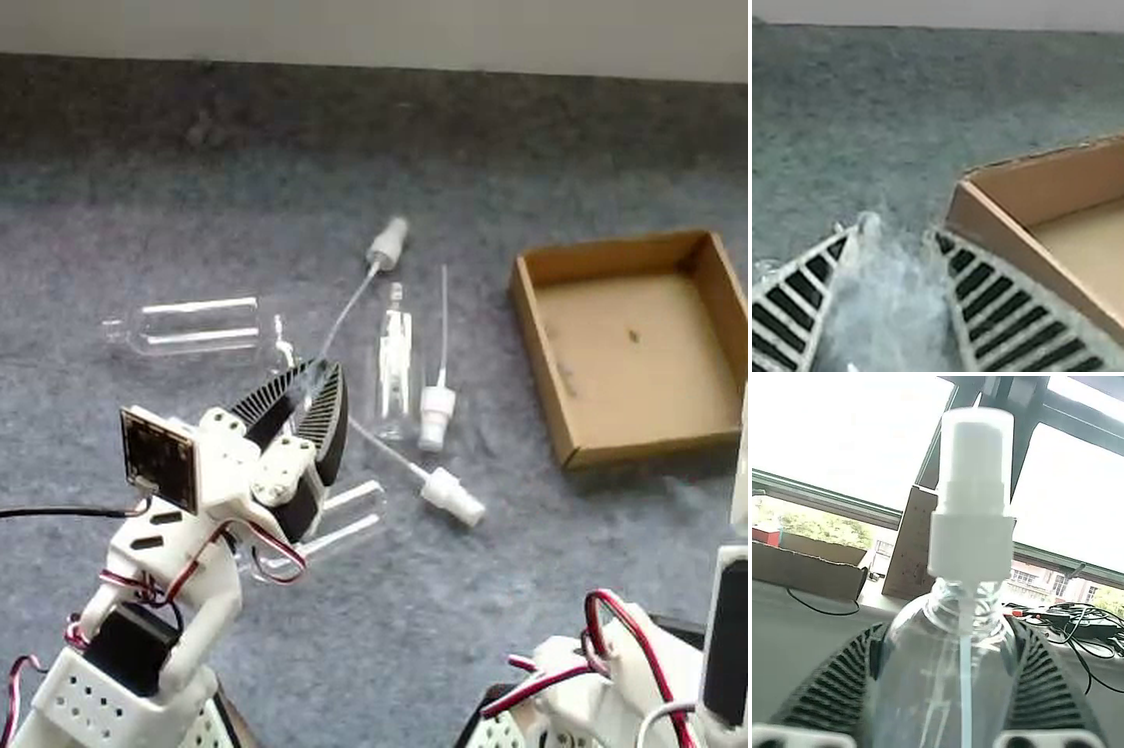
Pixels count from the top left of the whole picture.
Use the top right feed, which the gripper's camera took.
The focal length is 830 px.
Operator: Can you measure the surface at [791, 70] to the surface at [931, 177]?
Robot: I get 112 mm.
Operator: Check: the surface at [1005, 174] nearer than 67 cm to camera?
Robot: Yep
